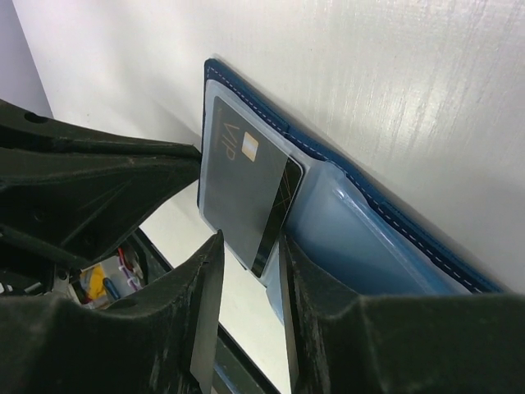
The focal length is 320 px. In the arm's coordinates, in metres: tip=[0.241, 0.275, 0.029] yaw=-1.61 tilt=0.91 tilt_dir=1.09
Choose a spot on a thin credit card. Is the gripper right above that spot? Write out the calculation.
Thin credit card: pixel (252, 180)
Spot straight below the gripper: (266, 233)
Error right in the picture: about -0.008 m
Error up in the picture: about 0.026 m
Picture right, in the arm's axes = (cos(yaw), sin(yaw)) = (cos(-1.61), sin(-1.61)) = (-0.039, -0.999)
Picture up, in the arm's axes = (-sin(yaw), cos(yaw)) = (0.999, -0.039)
Move = error right * picture right + error up * picture up = -0.008 * (-0.039, -0.999) + 0.026 * (0.999, -0.039) = (0.026, 0.007) m
Target = tip + move = (0.241, 0.275) + (0.026, 0.007) = (0.267, 0.282) m
Length of the move = sqrt(0.026^2 + 0.007^2) = 0.027 m
Lined up (within 0.02 m)? 0.027 >= 0.02, so no
